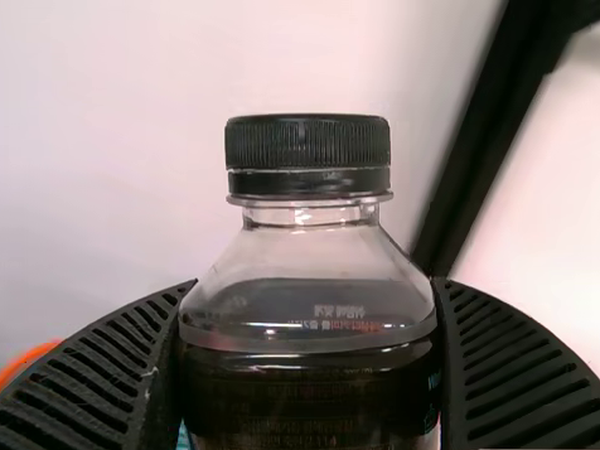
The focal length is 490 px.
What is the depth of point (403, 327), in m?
0.100
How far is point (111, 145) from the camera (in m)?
0.391
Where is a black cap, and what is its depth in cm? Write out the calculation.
Location: (280, 154)
Edge pixels: (308, 115), (308, 194)
Apparent span = 194 - 115 = 79 px
Real span: about 1.6 cm
Depth = focal length * real span / apparent span = 490 * 1.6 / 79 = 9.9 cm
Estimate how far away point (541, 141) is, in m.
0.322
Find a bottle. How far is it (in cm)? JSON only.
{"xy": [311, 352], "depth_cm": 9.2}
